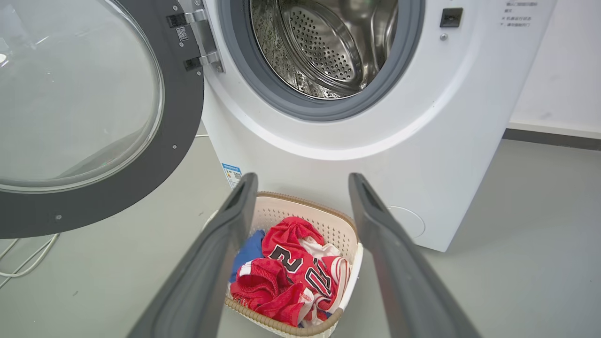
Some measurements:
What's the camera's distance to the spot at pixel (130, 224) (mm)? 748
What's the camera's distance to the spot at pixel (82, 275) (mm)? 615
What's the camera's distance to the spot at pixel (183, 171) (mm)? 940
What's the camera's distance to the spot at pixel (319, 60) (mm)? 770
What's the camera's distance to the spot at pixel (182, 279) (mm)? 62
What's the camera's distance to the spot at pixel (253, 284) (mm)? 440
